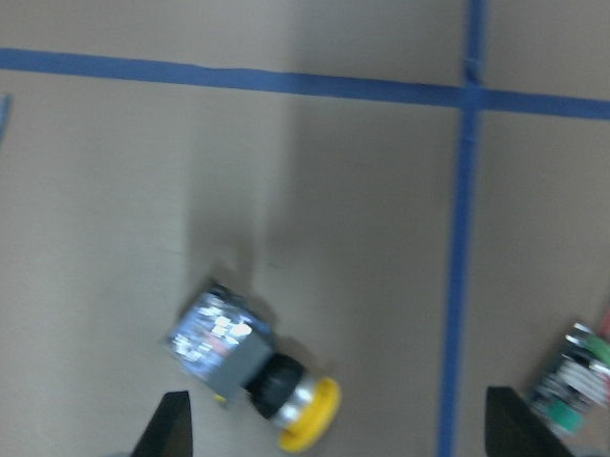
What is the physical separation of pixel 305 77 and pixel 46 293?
15.2 centimetres

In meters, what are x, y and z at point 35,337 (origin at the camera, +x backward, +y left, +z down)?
(-0.218, 0.123, 0.050)

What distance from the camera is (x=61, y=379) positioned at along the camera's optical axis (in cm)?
22.0

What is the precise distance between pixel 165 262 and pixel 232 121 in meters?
0.071

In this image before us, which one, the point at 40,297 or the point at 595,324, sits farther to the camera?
the point at 595,324

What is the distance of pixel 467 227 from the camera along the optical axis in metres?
0.229

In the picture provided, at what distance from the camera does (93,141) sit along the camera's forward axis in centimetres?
21.0

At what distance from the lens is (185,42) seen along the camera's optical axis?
20.9cm

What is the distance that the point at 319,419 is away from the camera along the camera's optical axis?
225 millimetres

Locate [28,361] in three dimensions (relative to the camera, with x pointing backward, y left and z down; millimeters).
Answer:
(-218, 127, 61)

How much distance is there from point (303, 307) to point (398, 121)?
0.314ft

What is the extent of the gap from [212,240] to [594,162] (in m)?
0.183

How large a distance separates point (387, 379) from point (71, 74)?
20.0 cm

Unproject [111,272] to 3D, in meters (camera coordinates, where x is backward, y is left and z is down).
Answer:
(-0.218, 0.088, 0.020)

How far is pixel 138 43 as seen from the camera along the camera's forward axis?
208 mm

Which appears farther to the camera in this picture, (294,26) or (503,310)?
(503,310)

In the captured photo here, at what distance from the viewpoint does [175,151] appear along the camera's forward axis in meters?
0.214

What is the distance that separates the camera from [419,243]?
22.7 cm

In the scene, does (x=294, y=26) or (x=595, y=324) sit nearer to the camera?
(x=294, y=26)

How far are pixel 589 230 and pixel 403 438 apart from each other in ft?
0.444

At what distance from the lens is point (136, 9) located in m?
0.206
